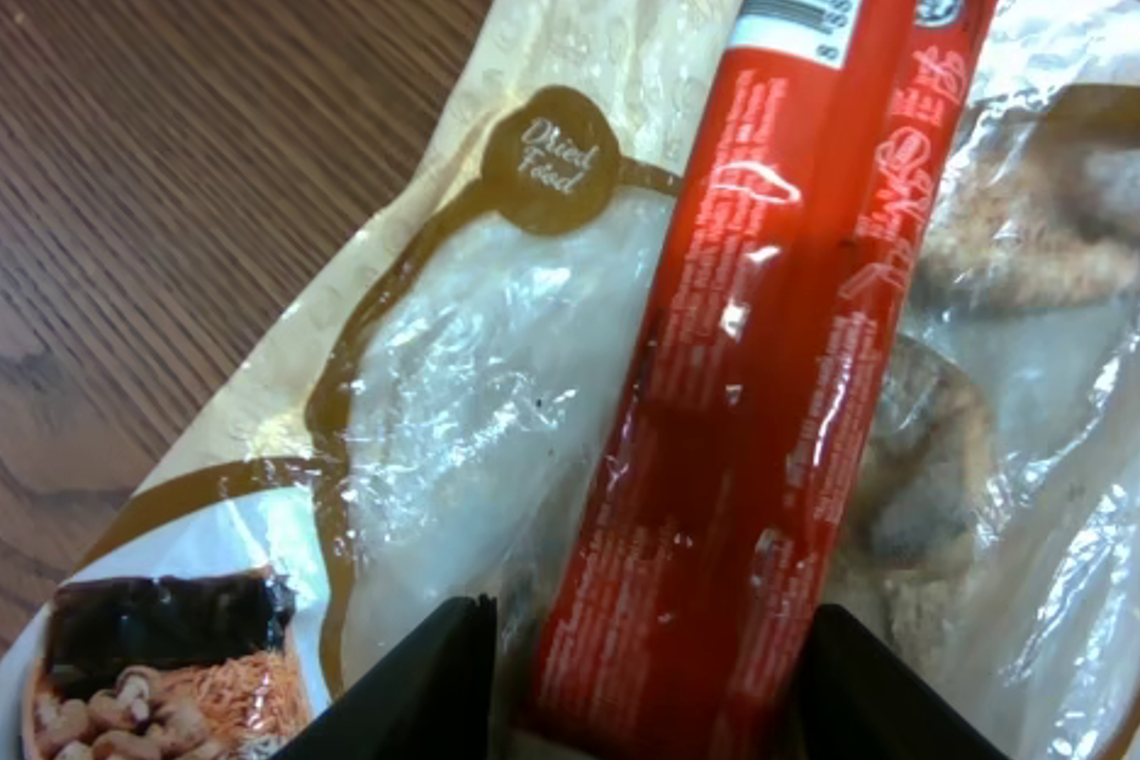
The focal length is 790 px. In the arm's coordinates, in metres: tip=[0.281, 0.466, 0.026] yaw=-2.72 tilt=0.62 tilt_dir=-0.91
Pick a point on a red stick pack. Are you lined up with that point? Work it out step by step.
Red stick pack: pixel (675, 624)
Where the gripper would land if lowered straight down: (649, 642)
Gap right in the picture ~ 0.004 m
Gap up in the picture ~ 0.004 m
Picture right, in the arm's axes = (cos(yaw), sin(yaw)) = (cos(-2.72), sin(-2.72)) = (-0.912, -0.409)
Picture up, in the arm's axes = (-sin(yaw), cos(yaw)) = (0.409, -0.912)
Move = gap right * picture right + gap up * picture up = 0.004 * (-0.912, -0.409) + 0.004 * (0.409, -0.912) = (-0.002, -0.005) m
Target = tip + move = (0.281, 0.466) + (-0.002, -0.005) = (0.279, 0.461) m
Length of the move = sqrt((-0.002)**2 + (-0.005)**2) = 0.005 m
Lined up (within 0.02 m)? 0.005 < 0.02, so yes
